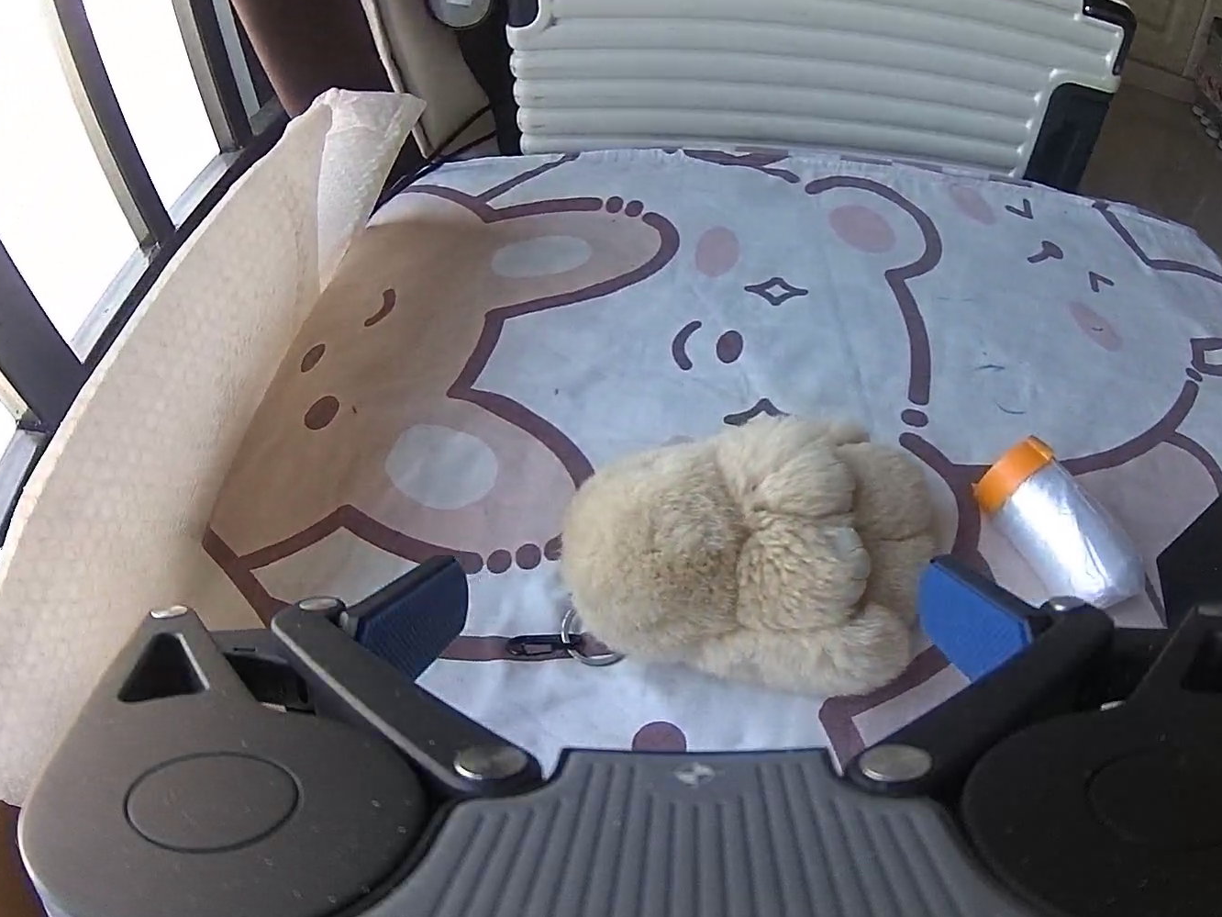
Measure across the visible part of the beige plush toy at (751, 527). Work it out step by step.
Real span: about 10.1 cm
Opposite edges: (720, 678), (774, 417)
Apparent span = sqrt((774 - 720)^2 + (678 - 417)^2) = 267 px
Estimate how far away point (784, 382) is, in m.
0.366
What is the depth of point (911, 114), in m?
0.478
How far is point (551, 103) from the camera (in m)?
0.486
